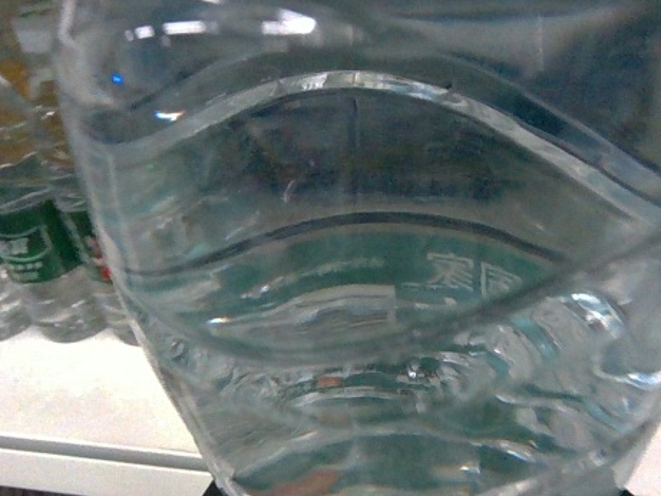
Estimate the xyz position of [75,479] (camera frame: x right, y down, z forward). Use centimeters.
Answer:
(-16.1, 14.7, 35.2)

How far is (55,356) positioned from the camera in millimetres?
428

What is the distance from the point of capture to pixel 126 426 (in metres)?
0.363

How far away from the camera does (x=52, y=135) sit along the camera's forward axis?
1.134 ft

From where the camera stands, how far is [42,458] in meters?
0.354

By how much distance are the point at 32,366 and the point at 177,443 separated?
152mm

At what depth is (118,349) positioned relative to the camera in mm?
427

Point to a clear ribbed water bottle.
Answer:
(412, 284)

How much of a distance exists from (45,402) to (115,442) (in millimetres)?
73

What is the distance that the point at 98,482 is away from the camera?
349 mm

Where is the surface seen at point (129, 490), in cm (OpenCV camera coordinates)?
(-12.4, 15.1, 34.5)

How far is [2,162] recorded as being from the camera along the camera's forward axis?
0.358m

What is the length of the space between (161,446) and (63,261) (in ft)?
0.493

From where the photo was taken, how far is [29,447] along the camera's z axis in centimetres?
36.3

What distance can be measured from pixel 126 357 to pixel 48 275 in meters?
0.080
